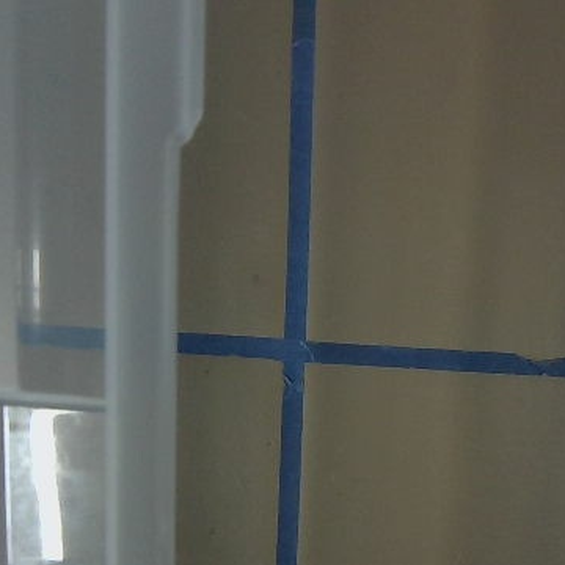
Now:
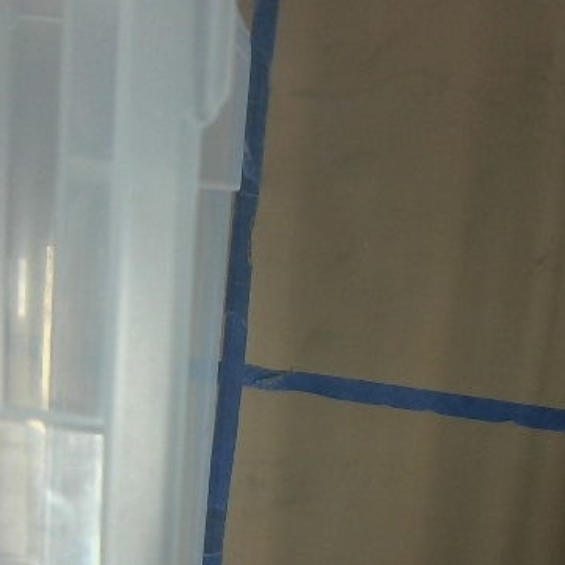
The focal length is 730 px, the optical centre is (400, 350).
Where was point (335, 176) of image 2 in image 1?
out of view
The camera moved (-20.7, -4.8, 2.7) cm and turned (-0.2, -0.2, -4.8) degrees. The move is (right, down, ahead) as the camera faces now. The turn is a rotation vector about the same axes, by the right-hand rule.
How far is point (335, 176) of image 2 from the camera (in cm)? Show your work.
Same point in image 1: out of view, so can't triangulate
Depth by eye ≈ 30.0 cm
